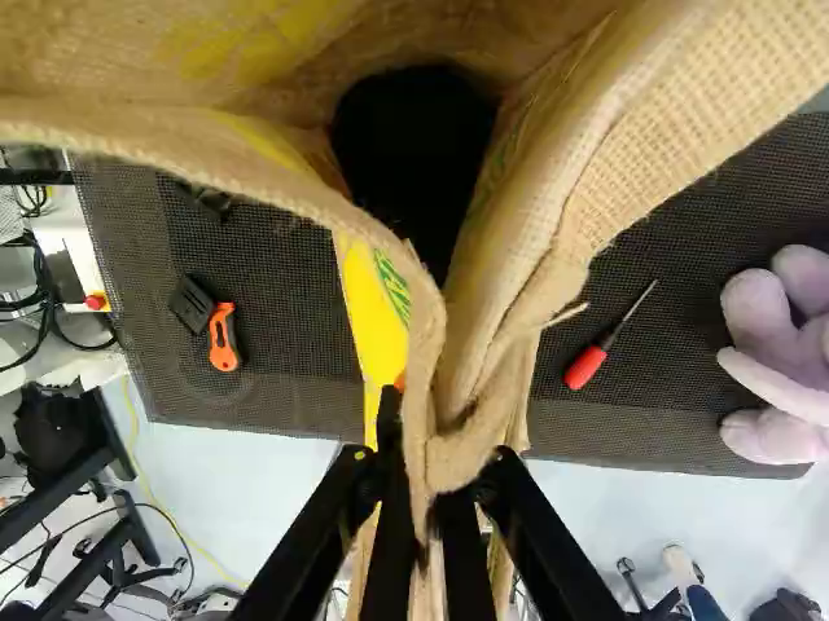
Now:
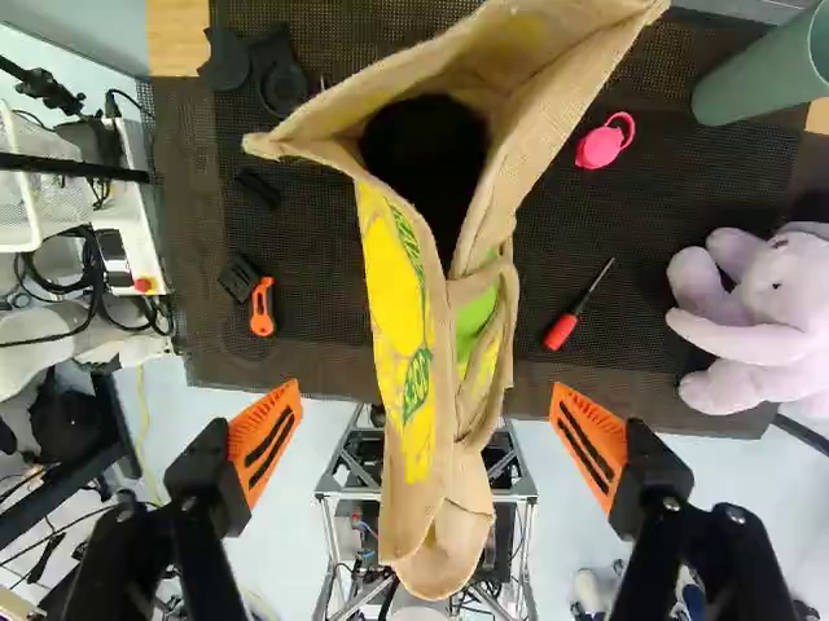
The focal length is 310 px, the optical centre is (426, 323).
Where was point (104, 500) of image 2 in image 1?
[100, 501]
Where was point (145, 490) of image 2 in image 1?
[141, 491]
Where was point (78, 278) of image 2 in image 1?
[33, 291]
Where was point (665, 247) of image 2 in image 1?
[718, 269]
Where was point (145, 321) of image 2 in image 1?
[108, 337]
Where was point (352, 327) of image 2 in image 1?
[333, 361]
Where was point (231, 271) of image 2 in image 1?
[181, 295]
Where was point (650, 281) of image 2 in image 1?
[698, 308]
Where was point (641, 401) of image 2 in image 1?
[674, 443]
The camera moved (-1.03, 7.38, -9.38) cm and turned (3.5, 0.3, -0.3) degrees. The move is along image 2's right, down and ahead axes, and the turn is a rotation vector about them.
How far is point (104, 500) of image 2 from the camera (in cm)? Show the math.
Same point in image 1: (100, 501)
Lens distortion: too large to triangulate
Depth ≈ 153.9 cm
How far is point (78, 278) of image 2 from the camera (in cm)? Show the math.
Same point in image 1: (33, 291)
Lens distortion: too large to triangulate
Depth ≈ 68.6 cm
